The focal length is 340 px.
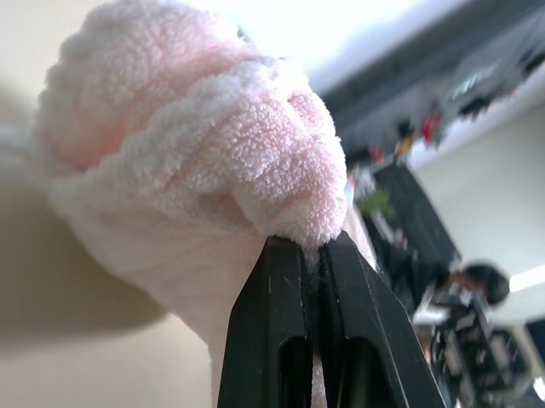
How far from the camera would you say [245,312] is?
6.4 cm

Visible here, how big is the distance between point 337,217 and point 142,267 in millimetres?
81

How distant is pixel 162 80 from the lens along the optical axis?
0.09m

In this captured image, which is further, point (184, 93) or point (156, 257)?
point (156, 257)

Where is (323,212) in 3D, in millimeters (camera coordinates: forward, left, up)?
(75, -11, -2)

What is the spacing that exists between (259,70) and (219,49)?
0.02m

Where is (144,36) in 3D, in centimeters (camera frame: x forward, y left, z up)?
(8.5, 3.3, 4.3)

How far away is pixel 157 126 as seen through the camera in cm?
7.7

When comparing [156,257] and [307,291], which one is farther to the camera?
[156,257]

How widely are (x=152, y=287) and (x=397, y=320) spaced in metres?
0.10

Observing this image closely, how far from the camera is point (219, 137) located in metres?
0.07

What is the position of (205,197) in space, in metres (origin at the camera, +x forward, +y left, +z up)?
(0.083, 0.016, 0.002)

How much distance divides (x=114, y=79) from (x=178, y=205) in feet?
0.12

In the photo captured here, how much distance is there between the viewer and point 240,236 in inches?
3.52

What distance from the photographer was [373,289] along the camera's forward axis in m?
0.07

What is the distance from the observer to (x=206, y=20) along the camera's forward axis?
9.1 cm

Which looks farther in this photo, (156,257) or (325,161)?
(156,257)

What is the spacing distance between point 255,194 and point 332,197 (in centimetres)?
1.7

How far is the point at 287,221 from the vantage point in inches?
2.99

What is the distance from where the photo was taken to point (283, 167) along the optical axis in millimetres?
75
